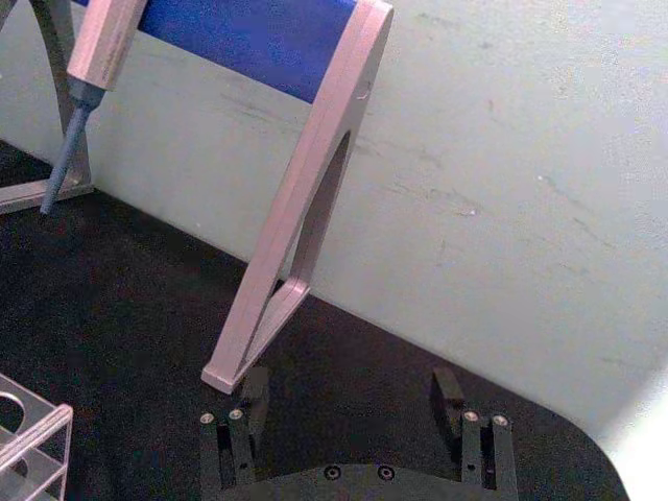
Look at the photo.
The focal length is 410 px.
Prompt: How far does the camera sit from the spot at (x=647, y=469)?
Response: 42.3 cm

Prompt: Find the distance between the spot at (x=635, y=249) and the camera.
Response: 36.0 cm

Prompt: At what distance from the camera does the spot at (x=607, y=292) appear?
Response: 37.8 cm

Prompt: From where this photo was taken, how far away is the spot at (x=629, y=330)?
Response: 38.4 cm

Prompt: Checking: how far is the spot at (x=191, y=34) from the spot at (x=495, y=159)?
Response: 26.5 cm

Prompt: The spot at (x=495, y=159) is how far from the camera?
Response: 36.6 cm

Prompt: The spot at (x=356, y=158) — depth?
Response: 40.0 cm

